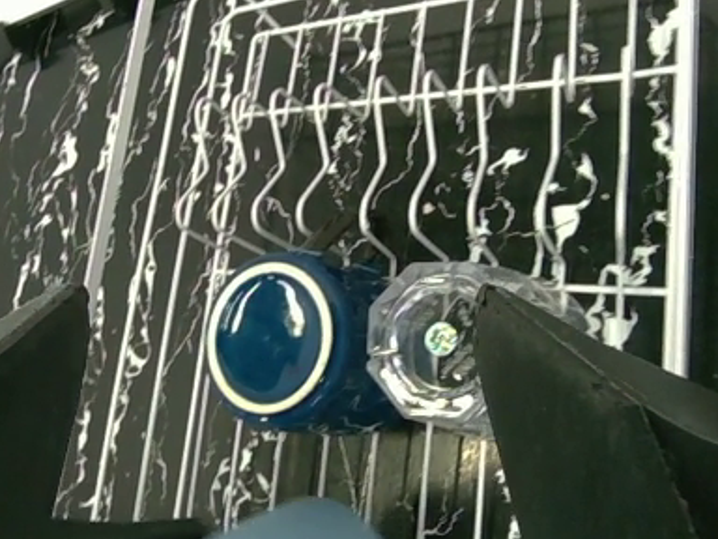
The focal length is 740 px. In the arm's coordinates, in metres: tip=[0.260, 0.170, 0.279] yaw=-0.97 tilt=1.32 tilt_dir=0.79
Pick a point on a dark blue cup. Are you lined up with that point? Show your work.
Dark blue cup: at (287, 337)
Spot straight below the gripper: (609, 416)
Offset right in the image ≈ -0.109 m
Offset up in the image ≈ 0.034 m
Image right, in the arm's axes = (cos(yaw), sin(yaw)) = (cos(-0.97), sin(-0.97)) = (0.565, -0.825)
Image up, in the arm's axes = (-sin(yaw), cos(yaw)) = (0.825, 0.565)
Move = offset right · image right + offset up · image up = -0.109 · (0.565, -0.825) + 0.034 · (0.825, 0.565) = (-0.034, 0.109) m
Goal = tip + move = (0.260, 0.170) + (-0.034, 0.109) = (0.226, 0.279) m
Length of the move = √((-0.034)² + 0.109²) = 0.114 m
Lined up (within 0.02 m)? 0.114 ≥ 0.02, so no
